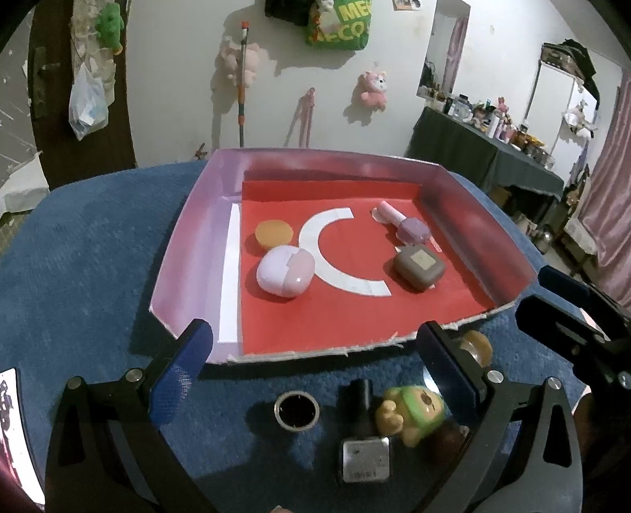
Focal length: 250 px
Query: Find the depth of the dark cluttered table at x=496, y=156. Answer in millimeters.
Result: 904 mm
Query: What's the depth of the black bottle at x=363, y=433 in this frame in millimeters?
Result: 124 mm
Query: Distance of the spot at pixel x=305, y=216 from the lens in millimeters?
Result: 295 mm
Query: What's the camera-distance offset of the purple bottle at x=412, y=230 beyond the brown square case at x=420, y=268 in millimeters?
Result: 44 mm
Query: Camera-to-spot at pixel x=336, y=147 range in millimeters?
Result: 1470 mm
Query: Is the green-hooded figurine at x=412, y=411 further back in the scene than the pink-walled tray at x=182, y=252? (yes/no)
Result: No
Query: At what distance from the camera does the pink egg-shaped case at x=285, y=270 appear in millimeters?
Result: 200 mm
